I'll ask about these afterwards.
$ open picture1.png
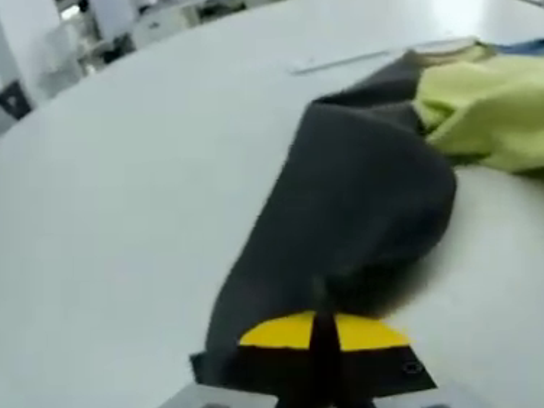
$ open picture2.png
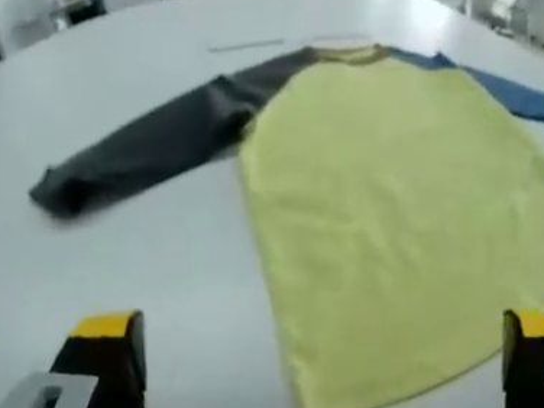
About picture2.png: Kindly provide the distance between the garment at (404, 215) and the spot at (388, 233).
0.023 m
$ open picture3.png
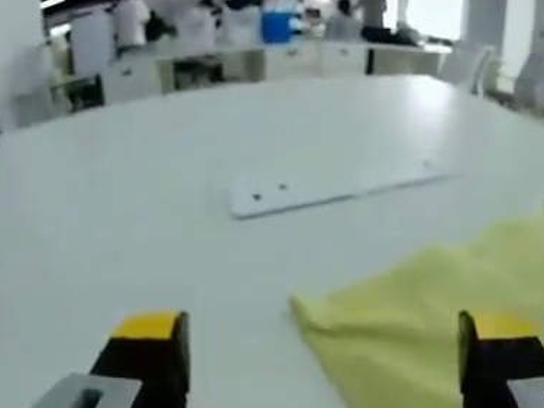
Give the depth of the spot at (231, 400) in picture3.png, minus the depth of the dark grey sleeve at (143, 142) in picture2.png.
-0.136 m
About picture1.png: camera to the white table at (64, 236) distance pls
0.249 m
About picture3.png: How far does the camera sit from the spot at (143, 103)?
0.720 m
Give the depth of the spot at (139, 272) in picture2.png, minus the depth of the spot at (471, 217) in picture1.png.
0.048 m
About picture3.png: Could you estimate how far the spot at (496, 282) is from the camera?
0.195 m
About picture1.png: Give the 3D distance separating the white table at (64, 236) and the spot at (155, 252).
0.130 m
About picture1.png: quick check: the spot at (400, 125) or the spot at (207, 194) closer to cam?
the spot at (400, 125)
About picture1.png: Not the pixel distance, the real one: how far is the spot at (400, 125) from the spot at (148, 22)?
2.180 m
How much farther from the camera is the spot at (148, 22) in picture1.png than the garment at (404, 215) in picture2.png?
1.523 m
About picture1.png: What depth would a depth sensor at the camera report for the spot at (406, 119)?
0.190 m
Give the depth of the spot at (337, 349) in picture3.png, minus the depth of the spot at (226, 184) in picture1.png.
-0.055 m
